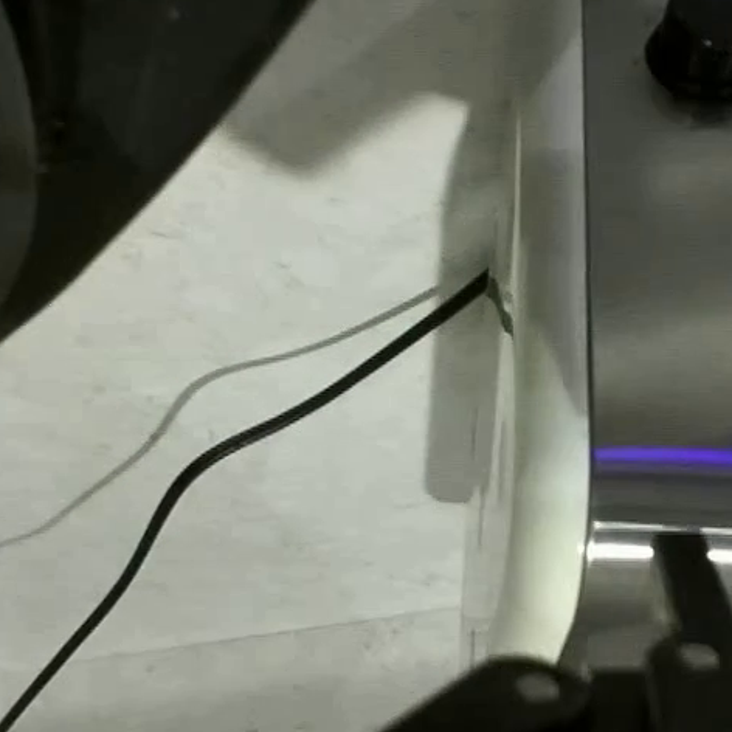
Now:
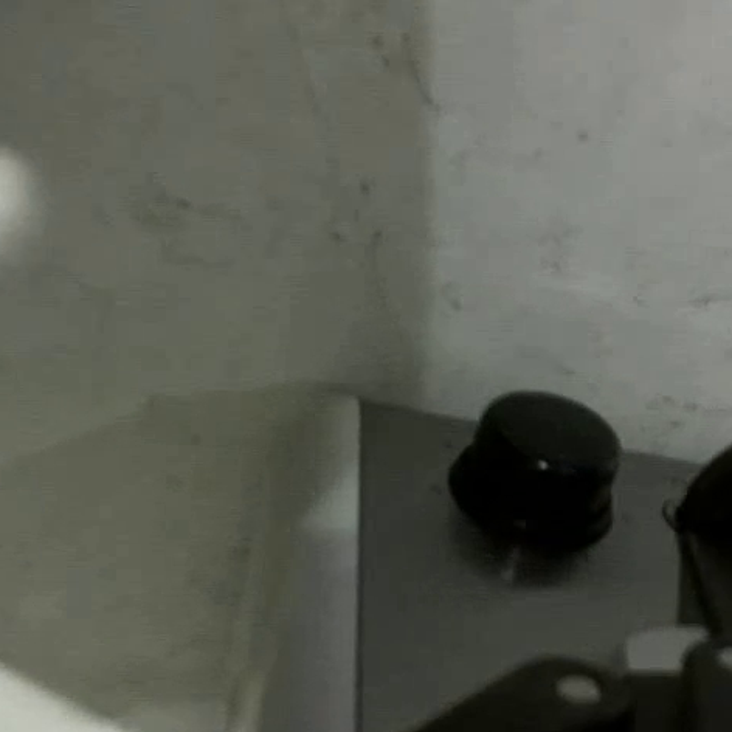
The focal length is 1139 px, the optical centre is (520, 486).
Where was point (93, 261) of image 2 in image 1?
out of view
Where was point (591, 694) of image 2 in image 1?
on the gripper
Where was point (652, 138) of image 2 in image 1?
out of view
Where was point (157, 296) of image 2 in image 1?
out of view
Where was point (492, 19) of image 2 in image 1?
out of view
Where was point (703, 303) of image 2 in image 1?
out of view
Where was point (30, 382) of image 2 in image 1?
out of view
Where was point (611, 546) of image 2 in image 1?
out of view
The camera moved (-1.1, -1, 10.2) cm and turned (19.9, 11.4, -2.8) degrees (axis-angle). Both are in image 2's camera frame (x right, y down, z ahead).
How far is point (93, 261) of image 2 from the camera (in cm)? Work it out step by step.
Match in image 1: out of view, so can't triangulate
Depth by eye ~ 21.1 cm
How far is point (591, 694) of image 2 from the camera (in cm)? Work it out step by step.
Match in image 1: it moves with the camera, so can't triangulate
Depth by eye ~ 12.0 cm
